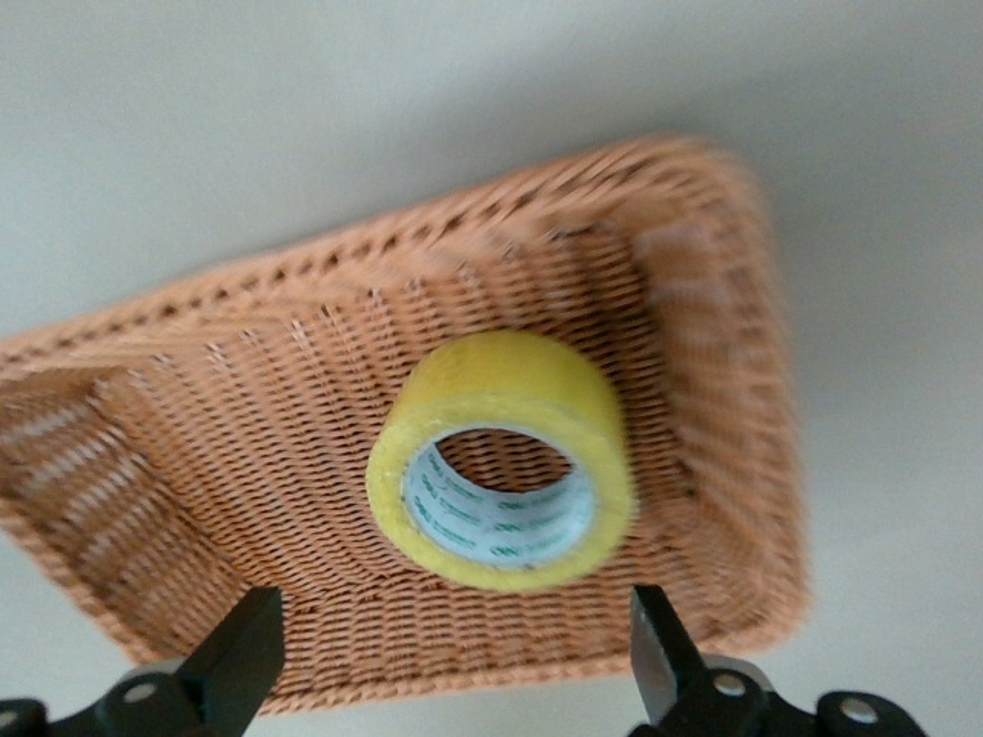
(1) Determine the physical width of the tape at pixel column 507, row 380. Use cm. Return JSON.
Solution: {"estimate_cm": 10.7}
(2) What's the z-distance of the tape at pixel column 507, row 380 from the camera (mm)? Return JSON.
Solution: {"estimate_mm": 228}
